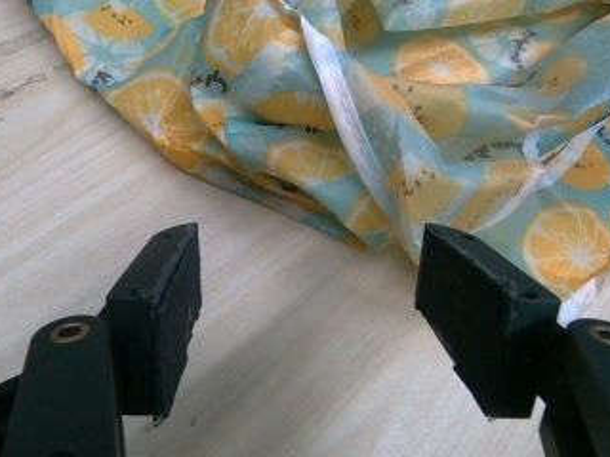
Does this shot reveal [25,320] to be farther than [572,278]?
No

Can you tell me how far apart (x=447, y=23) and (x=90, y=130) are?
18.8 centimetres

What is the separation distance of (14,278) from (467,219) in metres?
0.156

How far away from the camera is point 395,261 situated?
0.173 m

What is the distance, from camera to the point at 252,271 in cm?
15.8

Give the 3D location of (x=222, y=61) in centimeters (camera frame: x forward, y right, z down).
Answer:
(14.3, -2.9, -5.8)

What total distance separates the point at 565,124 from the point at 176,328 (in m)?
0.141

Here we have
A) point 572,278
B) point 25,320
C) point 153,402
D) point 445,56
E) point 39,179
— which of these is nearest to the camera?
point 153,402

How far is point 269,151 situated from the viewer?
142 mm

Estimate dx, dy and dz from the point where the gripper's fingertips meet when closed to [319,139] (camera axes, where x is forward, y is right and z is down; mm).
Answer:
(27, 3, -37)

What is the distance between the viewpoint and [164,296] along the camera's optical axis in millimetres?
71

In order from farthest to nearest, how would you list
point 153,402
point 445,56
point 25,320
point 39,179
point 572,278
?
point 445,56 → point 572,278 → point 39,179 → point 25,320 → point 153,402

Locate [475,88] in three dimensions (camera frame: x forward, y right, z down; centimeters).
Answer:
(14.5, 5.8, -4.8)

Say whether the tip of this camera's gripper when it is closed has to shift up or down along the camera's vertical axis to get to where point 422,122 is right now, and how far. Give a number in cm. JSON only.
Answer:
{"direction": "up", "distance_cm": 4.2}

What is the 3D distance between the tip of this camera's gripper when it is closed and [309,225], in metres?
0.058

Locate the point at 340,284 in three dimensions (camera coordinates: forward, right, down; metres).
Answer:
(0.164, 0.013, 0.022)

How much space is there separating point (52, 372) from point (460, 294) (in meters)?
0.074

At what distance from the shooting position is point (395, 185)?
13.0 cm

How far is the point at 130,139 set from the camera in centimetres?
17.0

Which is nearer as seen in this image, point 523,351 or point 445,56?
point 523,351

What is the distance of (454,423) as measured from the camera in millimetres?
151

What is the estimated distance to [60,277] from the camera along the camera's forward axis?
0.142 m

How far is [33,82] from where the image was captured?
0.172 meters

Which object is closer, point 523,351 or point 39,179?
point 523,351

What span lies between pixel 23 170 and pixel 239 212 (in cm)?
8.7

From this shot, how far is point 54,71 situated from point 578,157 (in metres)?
0.247

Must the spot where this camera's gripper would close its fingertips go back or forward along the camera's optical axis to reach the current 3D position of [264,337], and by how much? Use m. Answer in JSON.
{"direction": "forward", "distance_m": 0.035}
